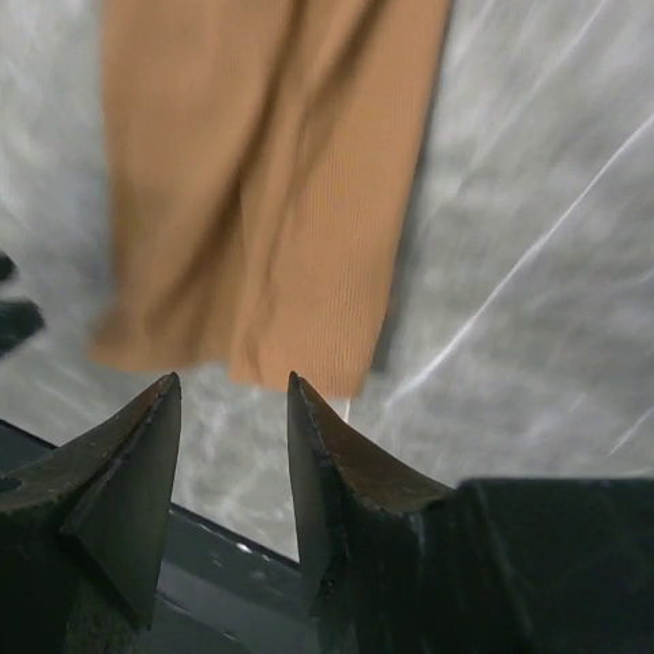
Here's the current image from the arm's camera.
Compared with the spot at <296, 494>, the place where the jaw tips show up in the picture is higher.
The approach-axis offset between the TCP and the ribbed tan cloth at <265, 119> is 0.14 m.
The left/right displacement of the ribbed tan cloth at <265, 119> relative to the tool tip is 0.01 m to the right.
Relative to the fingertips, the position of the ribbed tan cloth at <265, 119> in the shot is higher.
